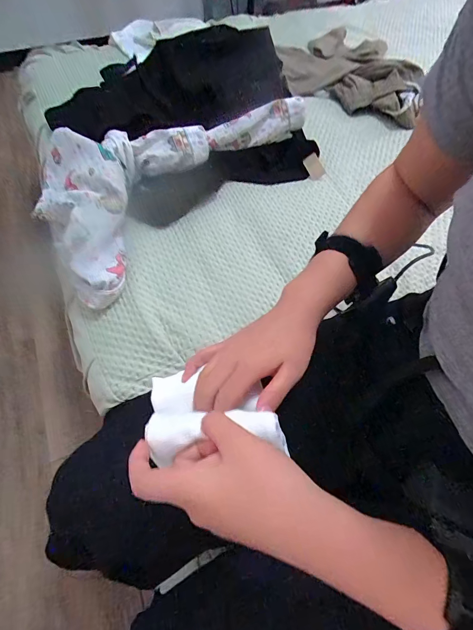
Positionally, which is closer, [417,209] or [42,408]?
[417,209]

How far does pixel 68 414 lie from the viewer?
99.3 cm

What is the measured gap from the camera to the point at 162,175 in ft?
2.19

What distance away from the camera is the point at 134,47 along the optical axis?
1.16m

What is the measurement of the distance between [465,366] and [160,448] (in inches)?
9.79

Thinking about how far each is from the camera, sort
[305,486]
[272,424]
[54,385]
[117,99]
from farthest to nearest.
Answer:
1. [54,385]
2. [117,99]
3. [272,424]
4. [305,486]

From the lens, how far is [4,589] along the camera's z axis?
2.419 feet

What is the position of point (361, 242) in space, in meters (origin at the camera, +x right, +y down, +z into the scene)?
(0.140, -0.082, 0.383)

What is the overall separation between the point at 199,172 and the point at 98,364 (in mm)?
436

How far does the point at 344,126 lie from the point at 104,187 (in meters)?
0.61

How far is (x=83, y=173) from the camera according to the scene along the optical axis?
593 mm

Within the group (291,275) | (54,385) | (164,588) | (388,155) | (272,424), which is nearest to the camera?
(272,424)

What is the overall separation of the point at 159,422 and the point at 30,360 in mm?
945

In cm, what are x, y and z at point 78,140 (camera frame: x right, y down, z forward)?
(-27.8, -30.9, 60.1)

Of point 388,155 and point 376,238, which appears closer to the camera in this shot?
point 376,238

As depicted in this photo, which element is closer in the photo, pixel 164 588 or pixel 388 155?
pixel 164 588

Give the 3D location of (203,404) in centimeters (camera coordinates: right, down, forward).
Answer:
(-3.2, 8.6, 32.7)

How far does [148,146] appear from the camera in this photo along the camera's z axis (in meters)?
0.65

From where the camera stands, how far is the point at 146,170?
64.8 cm

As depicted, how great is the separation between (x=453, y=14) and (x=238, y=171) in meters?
1.12

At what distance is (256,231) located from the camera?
2.184 feet

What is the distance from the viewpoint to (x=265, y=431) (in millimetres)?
271

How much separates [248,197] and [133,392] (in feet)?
1.49
